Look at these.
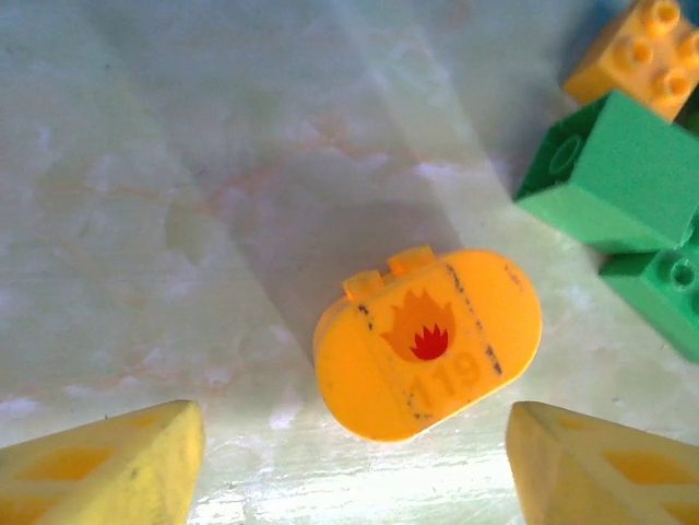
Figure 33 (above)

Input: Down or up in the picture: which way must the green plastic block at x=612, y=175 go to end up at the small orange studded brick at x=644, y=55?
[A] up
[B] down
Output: [A] up
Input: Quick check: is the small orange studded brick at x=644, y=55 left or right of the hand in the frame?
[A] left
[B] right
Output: [B] right
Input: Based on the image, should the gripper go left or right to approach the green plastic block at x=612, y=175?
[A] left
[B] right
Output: [B] right
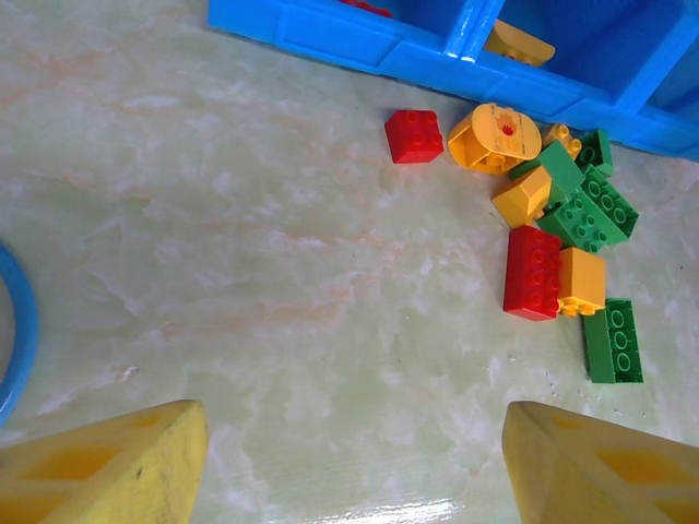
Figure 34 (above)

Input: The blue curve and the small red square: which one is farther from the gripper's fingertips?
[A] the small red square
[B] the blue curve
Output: [A] the small red square
